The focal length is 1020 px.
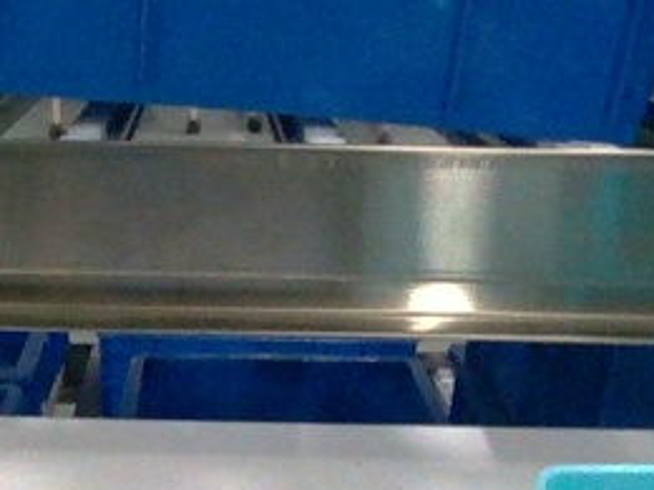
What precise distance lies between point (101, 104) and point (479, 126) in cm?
24.5

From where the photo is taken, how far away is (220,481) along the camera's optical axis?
1.800 ft

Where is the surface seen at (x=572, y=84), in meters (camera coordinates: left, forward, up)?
(-0.149, 0.668, 0.100)

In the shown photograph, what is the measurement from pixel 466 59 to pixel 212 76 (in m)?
0.158

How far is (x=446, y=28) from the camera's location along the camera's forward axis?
64.7 cm

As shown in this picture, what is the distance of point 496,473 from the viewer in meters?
0.574

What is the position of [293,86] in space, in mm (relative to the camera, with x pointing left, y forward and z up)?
(24, 655, 100)

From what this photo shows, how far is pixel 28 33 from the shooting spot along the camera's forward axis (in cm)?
62.7

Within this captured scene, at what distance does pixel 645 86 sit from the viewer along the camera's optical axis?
0.671 meters

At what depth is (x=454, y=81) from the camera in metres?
0.659

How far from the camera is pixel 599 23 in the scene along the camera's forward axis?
2.148 feet

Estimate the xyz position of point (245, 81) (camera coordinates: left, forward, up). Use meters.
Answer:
(0.054, 0.652, 0.104)

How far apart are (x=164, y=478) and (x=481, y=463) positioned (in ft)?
0.581

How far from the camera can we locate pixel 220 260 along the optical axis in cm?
50.6

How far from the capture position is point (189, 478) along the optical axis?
0.548 meters
